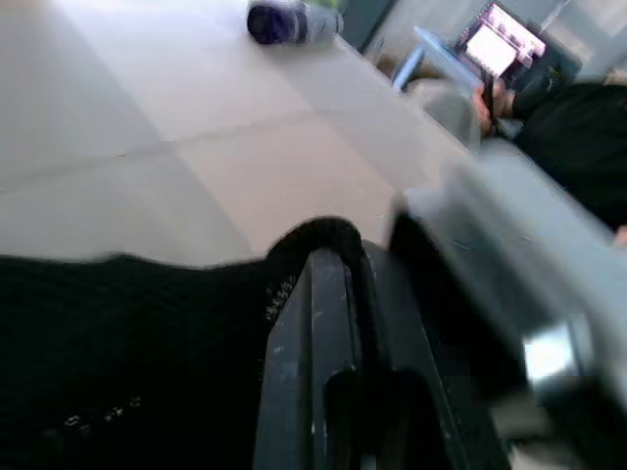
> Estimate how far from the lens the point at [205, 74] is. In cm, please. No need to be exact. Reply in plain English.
Depth: 35 centimetres.
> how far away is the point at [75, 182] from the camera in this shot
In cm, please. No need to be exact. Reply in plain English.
I'd estimate 21 centimetres.
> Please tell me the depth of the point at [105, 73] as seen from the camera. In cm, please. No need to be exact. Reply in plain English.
Roughly 28 centimetres.
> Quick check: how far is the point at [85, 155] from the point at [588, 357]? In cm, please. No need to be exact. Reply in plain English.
Roughly 25 centimetres.
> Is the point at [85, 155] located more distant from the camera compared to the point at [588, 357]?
yes
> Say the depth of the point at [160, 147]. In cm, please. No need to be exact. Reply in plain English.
It's about 27 centimetres away.
